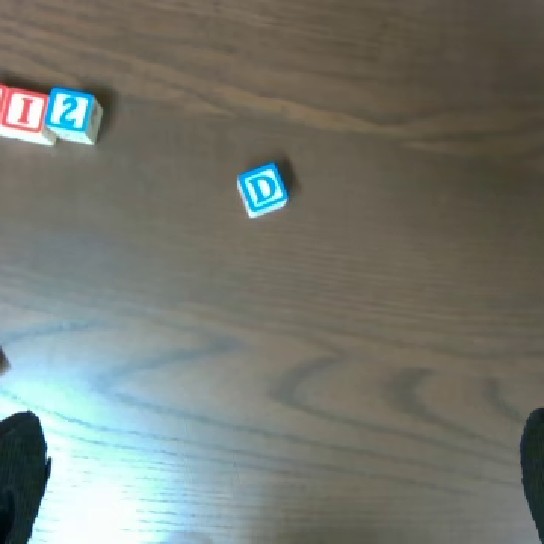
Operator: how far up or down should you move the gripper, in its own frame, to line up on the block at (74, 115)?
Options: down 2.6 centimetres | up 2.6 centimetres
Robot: up 2.6 centimetres
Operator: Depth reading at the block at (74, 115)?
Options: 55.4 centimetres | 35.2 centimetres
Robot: 35.2 centimetres
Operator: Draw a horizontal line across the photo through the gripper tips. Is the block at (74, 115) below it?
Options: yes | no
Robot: no
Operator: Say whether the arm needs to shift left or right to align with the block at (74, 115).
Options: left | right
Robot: left
